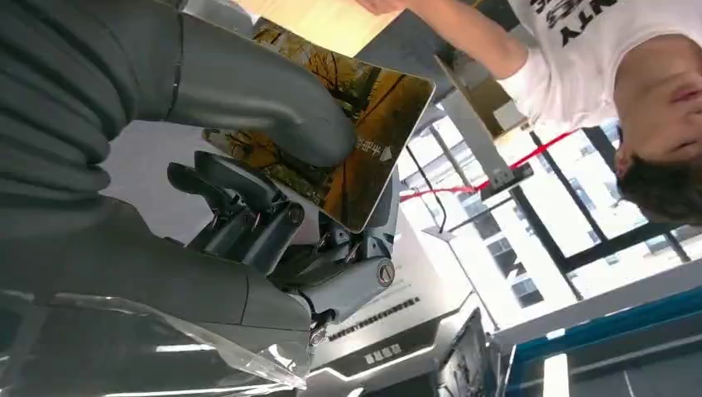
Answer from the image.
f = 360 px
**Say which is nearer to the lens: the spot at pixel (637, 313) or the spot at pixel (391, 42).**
the spot at pixel (391, 42)

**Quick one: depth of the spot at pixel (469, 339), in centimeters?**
about 289 centimeters

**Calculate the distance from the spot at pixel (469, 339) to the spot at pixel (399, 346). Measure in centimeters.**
about 218 centimeters

